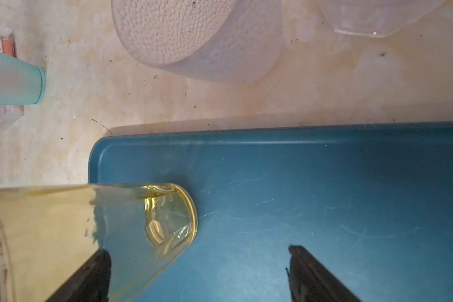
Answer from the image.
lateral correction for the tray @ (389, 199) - Right.
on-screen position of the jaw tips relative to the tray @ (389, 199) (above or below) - Below.
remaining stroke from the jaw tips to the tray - 4 cm.
